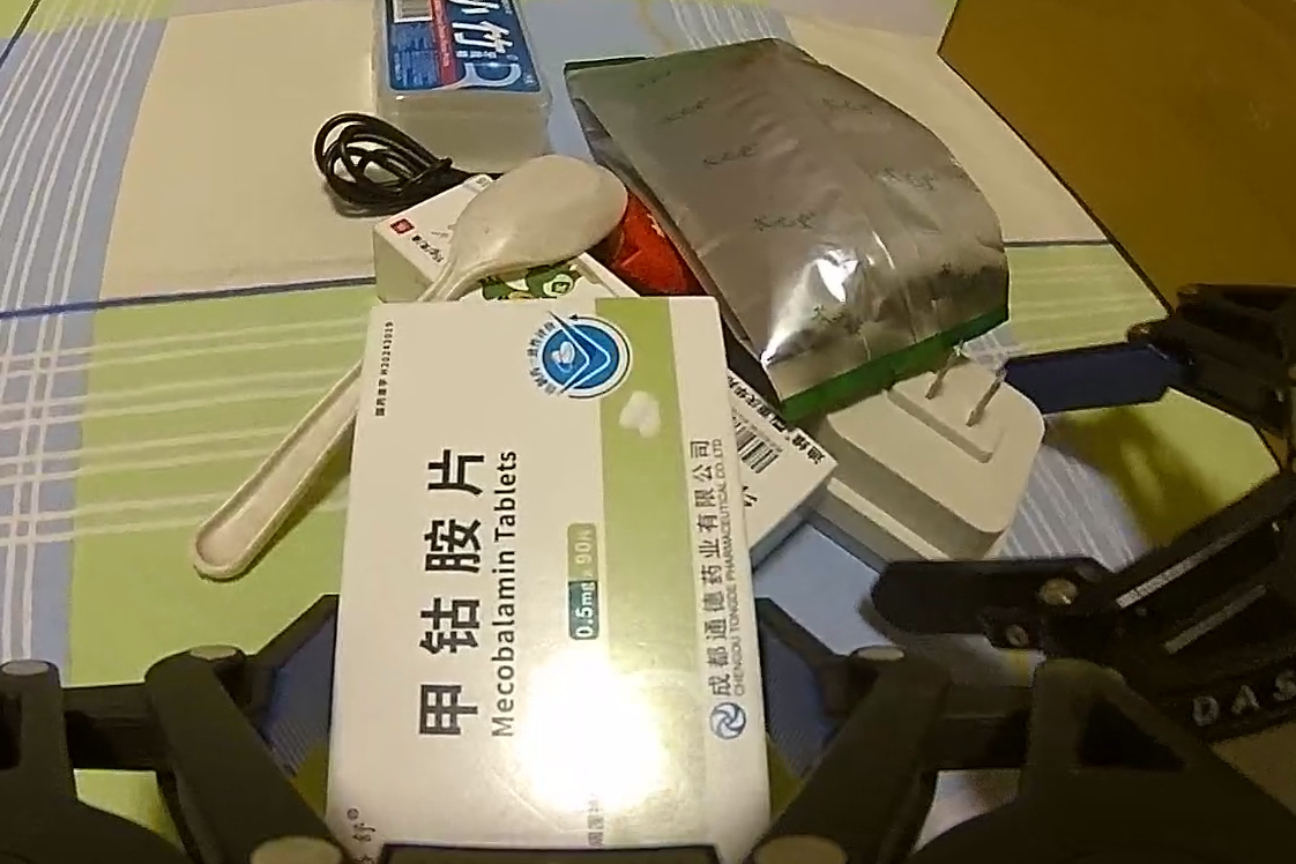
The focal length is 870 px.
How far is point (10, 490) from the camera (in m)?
0.181
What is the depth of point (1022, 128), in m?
0.368
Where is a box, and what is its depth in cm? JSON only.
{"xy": [543, 640], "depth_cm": 13.5}
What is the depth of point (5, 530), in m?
0.175
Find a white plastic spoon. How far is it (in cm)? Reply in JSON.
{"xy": [550, 208], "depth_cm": 21.9}
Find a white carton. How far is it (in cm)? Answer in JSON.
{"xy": [787, 468], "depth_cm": 18.7}
